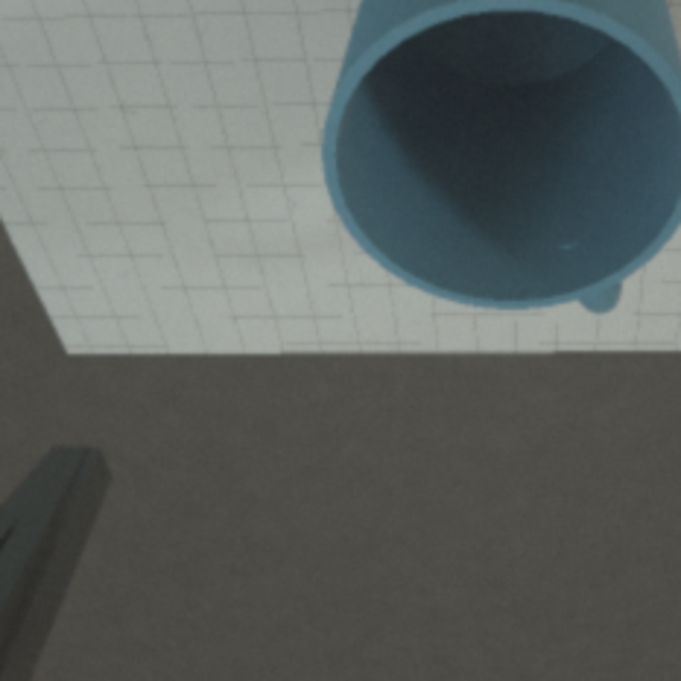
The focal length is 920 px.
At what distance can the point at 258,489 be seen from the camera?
6.022ft

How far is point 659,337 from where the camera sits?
0.378 metres

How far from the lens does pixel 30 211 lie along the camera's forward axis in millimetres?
379

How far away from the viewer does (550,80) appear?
29.5 centimetres

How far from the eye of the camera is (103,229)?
1.247 feet

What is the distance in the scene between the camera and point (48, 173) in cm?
36.4

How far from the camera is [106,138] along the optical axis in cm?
34.8

